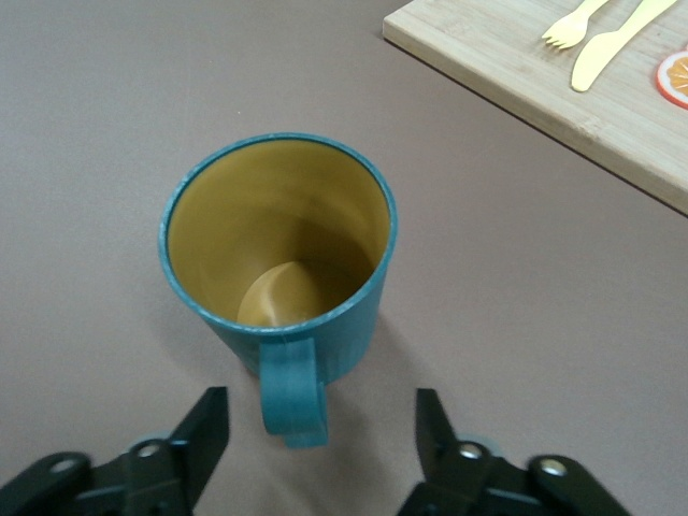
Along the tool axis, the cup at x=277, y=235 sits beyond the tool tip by 2.5 in.
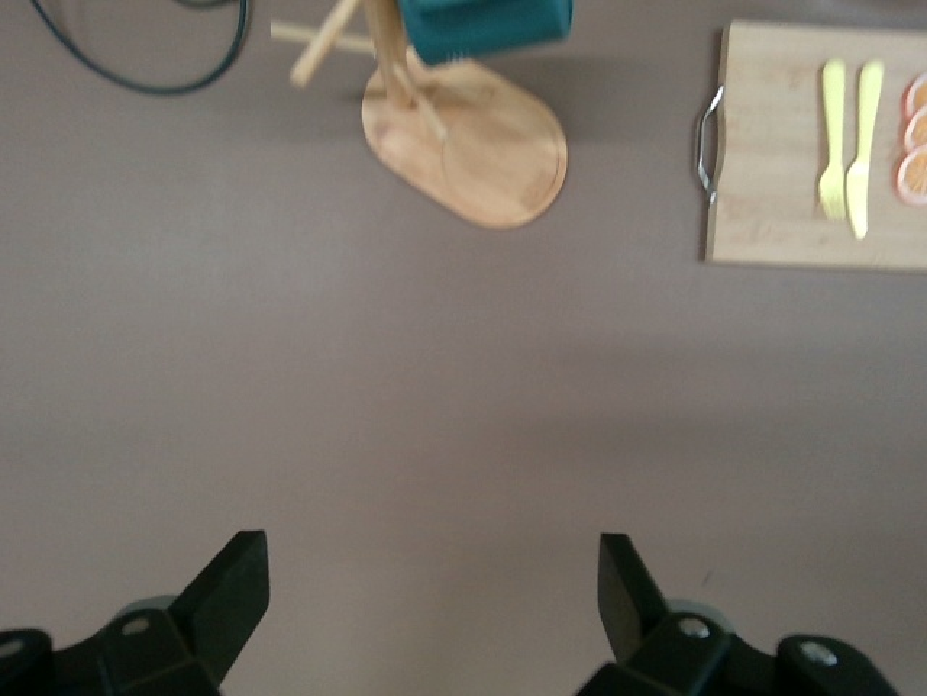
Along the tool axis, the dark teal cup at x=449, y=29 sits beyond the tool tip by 8.9 in.
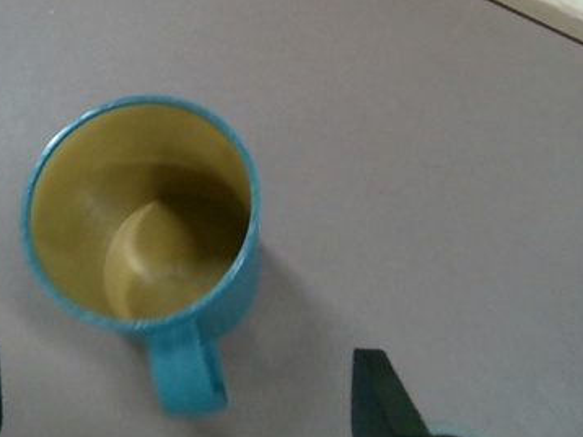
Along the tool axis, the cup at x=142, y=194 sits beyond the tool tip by 5.6 in.
